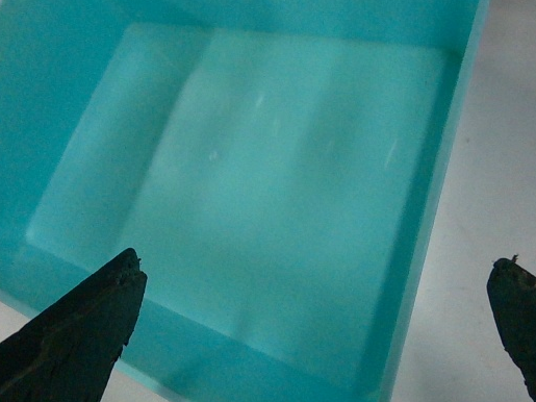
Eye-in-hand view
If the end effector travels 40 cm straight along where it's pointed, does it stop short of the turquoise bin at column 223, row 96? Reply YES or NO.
NO

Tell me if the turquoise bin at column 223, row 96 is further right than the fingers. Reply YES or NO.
NO

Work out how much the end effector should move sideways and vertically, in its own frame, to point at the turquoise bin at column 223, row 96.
5.5 cm to the left and 4.5 cm down

